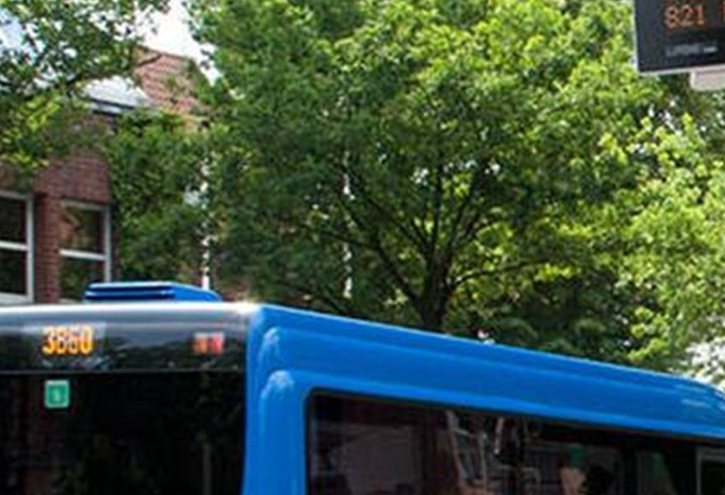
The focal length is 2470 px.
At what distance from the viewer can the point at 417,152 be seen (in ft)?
102

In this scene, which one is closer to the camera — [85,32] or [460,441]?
[460,441]

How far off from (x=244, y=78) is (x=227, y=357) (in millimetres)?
19695

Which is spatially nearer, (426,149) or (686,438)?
(686,438)

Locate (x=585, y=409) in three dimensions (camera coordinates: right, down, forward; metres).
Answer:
(1.36, 0.98, 14.99)

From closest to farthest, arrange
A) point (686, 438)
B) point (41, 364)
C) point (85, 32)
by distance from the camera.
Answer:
1. point (41, 364)
2. point (686, 438)
3. point (85, 32)

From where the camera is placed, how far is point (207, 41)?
32753 millimetres

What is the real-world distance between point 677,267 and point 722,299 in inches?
32.3

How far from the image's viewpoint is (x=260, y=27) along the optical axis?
104 ft

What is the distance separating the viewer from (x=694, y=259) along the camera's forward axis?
35.7 m

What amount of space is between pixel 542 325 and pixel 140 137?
37.1 ft

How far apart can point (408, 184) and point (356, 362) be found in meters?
19.1

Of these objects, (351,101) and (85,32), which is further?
(351,101)

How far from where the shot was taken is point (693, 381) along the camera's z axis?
656 inches

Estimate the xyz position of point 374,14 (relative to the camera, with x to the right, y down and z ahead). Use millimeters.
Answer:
(153, -2942, 31287)

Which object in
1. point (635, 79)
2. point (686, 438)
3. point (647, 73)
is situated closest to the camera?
point (647, 73)

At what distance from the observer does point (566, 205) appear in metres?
32.0

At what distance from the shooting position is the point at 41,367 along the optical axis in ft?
41.1

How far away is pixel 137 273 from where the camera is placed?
33.8 meters

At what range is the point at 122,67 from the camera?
1022 inches

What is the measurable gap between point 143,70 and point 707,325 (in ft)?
31.2

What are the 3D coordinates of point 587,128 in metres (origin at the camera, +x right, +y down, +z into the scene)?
(2.84, -1.51, 31.29)

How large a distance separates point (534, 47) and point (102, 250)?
26.6ft
